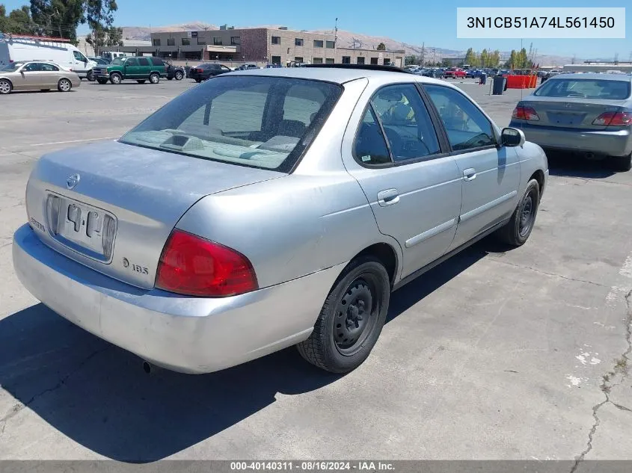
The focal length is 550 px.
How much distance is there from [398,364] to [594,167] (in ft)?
27.4

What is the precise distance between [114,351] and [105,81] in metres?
33.9

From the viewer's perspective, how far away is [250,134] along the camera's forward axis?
126 inches

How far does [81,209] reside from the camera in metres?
2.72

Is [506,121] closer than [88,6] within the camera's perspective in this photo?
Yes

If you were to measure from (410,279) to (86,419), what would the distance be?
6.99 feet

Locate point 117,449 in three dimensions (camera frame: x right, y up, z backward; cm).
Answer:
(-93, -100, -258)

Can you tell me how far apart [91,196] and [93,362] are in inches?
45.7

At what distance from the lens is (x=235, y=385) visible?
3127mm

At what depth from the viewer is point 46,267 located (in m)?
2.80

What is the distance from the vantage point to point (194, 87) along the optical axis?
3920 millimetres

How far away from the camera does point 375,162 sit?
317 cm

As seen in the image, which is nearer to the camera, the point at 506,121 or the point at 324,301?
the point at 324,301

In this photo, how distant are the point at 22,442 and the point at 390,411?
182cm

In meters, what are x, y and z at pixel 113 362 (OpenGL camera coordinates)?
(-1.21, -0.75, -3.28)

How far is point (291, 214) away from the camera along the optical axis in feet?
8.30

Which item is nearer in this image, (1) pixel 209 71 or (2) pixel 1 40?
(2) pixel 1 40

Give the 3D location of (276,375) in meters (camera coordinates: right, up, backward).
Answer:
(-0.23, -0.82, -3.24)

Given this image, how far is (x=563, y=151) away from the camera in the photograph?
9.10 m

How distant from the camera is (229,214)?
2.34 meters

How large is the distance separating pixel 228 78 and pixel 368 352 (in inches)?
80.7

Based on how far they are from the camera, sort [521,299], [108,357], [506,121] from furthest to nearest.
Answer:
[506,121] → [521,299] → [108,357]

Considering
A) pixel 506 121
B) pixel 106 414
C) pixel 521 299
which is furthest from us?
pixel 506 121
